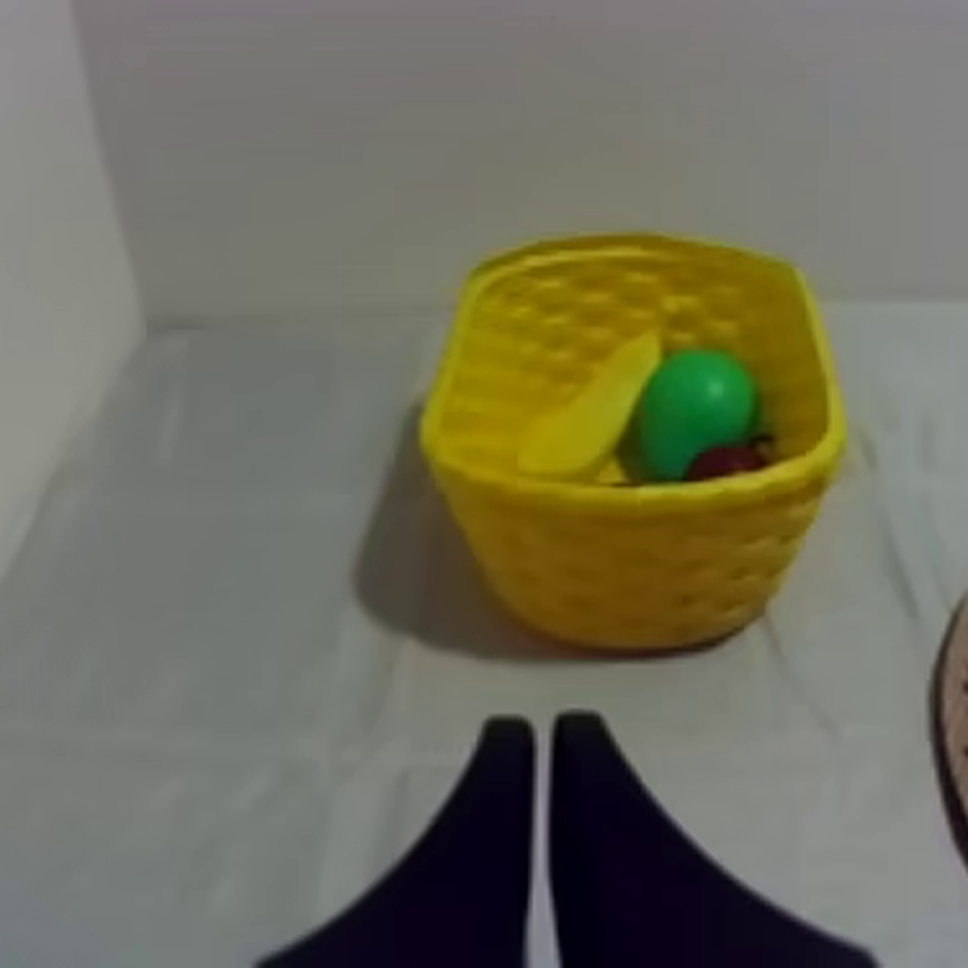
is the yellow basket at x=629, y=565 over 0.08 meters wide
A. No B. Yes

B. Yes

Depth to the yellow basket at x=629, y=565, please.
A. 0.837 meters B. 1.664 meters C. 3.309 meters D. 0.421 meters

D. 0.421 meters

